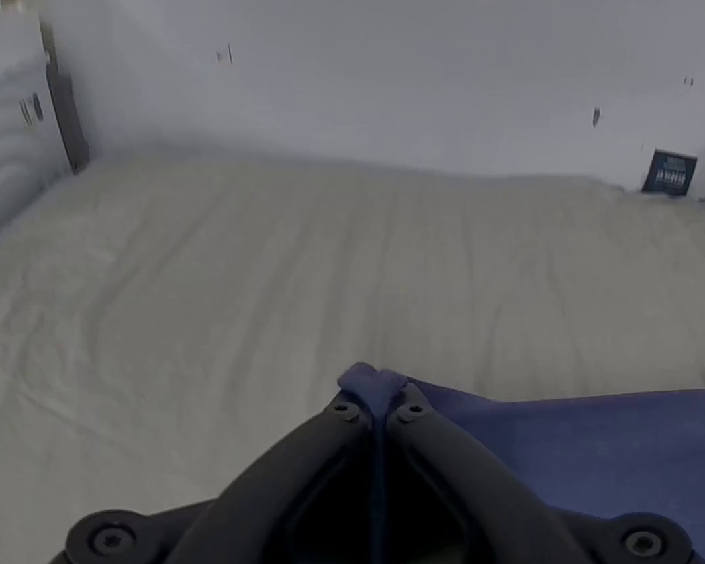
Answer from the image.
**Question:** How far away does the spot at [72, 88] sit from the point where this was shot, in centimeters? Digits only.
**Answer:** 94.3

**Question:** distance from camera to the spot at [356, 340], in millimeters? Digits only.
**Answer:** 514

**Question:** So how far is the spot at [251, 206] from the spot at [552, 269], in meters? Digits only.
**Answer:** 0.594

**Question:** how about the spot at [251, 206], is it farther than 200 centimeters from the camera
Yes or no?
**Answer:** No.

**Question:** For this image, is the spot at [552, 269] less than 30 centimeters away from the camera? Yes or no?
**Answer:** No.

